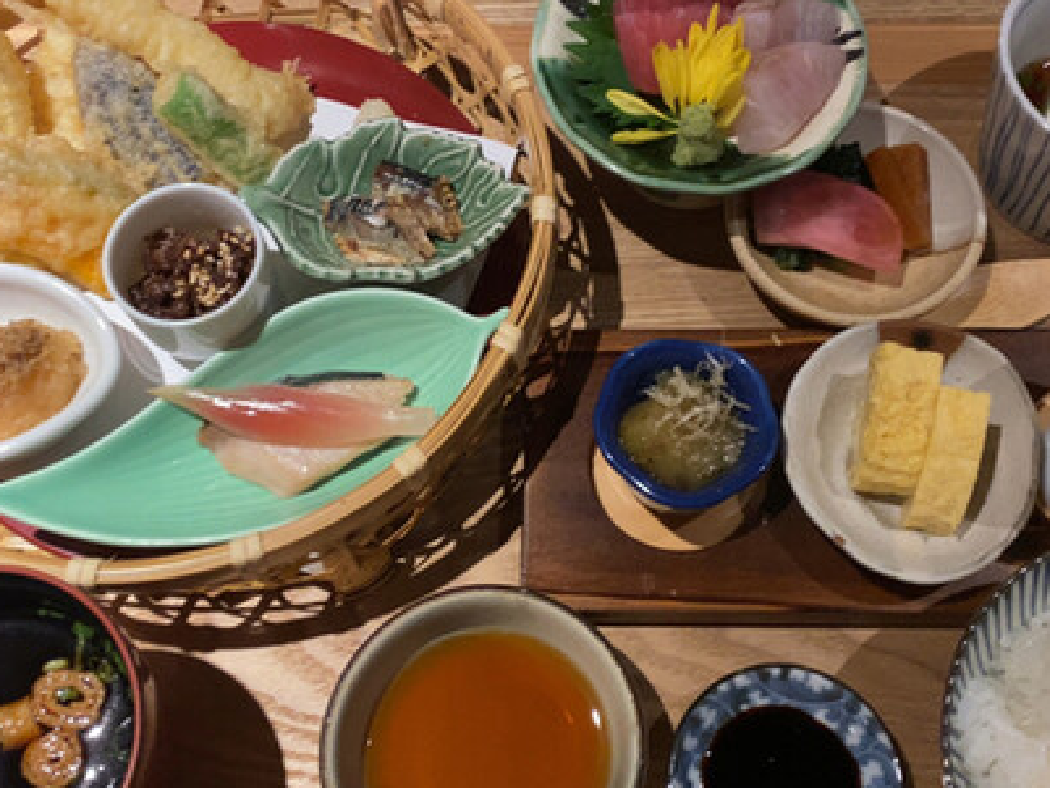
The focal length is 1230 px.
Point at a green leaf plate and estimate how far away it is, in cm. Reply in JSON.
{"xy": [184, 472], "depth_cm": 34.2}
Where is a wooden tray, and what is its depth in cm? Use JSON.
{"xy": [679, 634], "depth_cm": 35.0}
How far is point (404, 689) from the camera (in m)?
0.329
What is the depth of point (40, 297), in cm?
35.7
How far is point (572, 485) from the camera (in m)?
0.358
